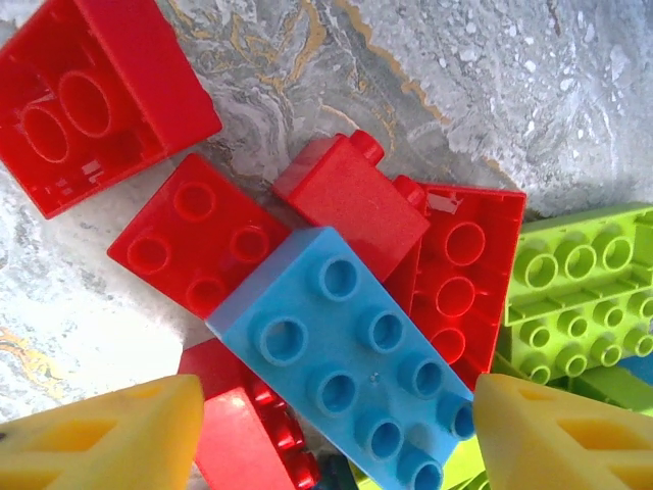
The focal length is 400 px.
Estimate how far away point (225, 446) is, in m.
0.10
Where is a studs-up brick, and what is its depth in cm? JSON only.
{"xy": [311, 321], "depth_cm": 8.8}
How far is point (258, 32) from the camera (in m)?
0.11
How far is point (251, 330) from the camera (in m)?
0.08
